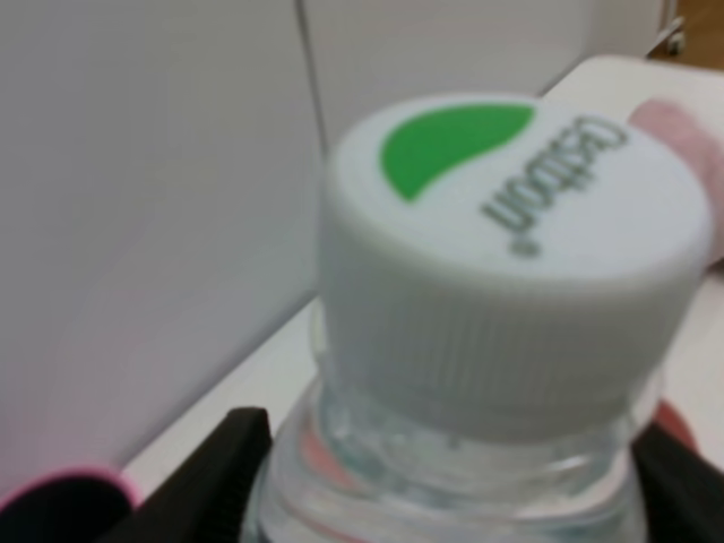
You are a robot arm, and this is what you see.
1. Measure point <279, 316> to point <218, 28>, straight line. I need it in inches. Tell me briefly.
Looks like 8.2 inches.
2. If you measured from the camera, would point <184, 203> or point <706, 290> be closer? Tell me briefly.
Point <184, 203> is nearer.
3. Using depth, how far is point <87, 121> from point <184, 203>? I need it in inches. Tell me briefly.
Roughly 3.1 inches in a straight line.
